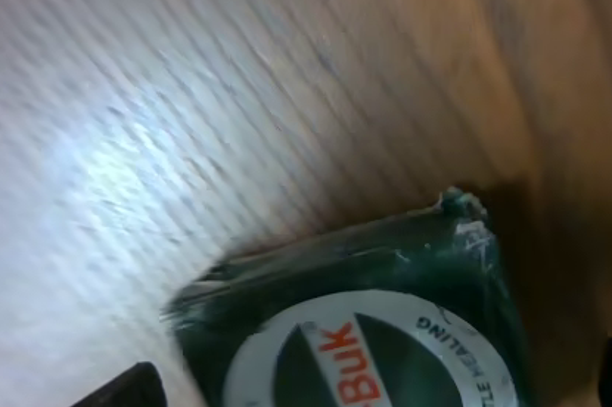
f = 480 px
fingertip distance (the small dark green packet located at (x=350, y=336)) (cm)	2
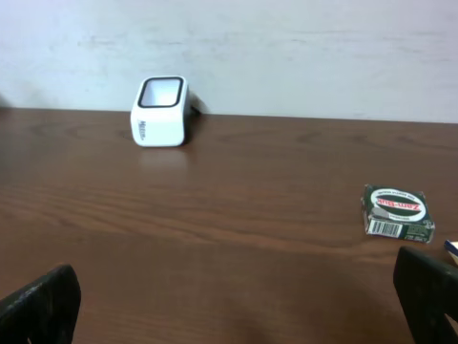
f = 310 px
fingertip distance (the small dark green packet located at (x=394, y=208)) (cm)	30
